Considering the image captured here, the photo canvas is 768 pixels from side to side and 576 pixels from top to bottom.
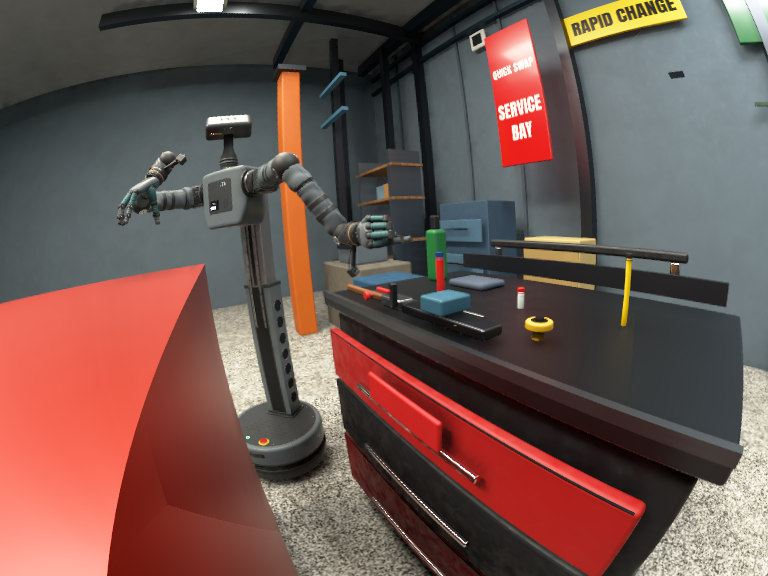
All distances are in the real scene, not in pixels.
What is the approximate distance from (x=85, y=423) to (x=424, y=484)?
728 mm

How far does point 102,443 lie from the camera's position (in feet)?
0.219

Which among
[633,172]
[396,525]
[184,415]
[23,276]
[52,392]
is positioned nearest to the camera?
[52,392]

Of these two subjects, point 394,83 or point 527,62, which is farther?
point 394,83

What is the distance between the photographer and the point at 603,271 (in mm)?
793

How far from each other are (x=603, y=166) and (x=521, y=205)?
1.077 meters

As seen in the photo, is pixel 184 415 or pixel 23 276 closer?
pixel 184 415

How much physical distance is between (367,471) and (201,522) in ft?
3.295

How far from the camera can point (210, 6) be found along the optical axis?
7.356 ft

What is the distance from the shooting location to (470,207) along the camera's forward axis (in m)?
2.992

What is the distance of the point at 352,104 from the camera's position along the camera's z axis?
5334mm

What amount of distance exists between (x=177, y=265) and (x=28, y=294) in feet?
9.705

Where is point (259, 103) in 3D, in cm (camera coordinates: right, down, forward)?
(-210.2, -311.5, 451.1)

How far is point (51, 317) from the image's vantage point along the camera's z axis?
250 mm

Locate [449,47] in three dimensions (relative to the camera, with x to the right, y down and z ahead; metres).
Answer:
(0.917, -3.366, 3.543)

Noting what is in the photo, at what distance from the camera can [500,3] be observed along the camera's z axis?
2615 mm

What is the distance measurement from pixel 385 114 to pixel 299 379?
3967mm

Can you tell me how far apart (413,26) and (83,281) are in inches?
247.21

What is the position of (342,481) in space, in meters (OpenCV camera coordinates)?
(-0.182, 0.850, 1.224)

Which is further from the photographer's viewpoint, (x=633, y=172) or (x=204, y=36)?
(x=204, y=36)

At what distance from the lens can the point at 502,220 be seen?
2.937m

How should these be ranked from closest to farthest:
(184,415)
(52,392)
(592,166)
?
(52,392)
(184,415)
(592,166)

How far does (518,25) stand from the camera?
2032 millimetres
